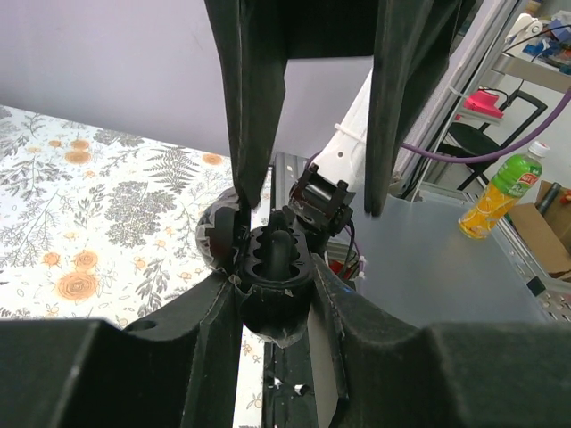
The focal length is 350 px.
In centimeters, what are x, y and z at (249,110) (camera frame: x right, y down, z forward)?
(-0.9, -3.2, 10.6)

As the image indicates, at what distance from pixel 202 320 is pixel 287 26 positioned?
0.403ft

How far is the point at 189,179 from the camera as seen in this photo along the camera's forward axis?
2.091ft

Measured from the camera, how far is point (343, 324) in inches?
2.92

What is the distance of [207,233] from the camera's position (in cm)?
10.5

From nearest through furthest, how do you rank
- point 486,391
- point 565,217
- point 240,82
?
point 486,391 → point 240,82 → point 565,217

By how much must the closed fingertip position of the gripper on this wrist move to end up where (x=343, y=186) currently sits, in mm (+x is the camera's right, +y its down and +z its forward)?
(87, -58, 307)

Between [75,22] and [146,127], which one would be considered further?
[146,127]

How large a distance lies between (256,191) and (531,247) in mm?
2101

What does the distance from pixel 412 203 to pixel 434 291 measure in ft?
0.84

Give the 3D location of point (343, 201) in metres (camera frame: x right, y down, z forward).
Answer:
(0.087, -0.020, 0.467)

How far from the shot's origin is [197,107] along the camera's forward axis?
0.71 m

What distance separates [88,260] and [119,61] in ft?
1.32

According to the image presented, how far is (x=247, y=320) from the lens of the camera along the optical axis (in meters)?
0.11

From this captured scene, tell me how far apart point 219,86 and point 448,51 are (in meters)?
0.61

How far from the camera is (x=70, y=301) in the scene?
1.321 ft

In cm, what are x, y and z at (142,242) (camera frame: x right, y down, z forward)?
(-19.4, 3.5, 49.8)

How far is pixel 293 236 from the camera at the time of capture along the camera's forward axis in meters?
0.14

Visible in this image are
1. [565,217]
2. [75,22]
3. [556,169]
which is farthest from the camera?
[556,169]

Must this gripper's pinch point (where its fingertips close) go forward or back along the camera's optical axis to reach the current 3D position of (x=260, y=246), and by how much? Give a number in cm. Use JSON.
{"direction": "back", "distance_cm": 2.5}

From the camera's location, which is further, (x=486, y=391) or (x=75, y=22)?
(x=75, y=22)

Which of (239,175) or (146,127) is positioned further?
(146,127)

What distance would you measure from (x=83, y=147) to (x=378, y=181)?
66.1 cm

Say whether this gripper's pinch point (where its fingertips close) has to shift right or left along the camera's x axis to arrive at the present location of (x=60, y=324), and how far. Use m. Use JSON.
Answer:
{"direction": "left", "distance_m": 0.020}

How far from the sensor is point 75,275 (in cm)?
42.9

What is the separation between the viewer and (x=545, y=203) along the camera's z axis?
1916 millimetres

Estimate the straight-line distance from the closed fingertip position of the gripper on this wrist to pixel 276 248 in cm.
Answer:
2.5
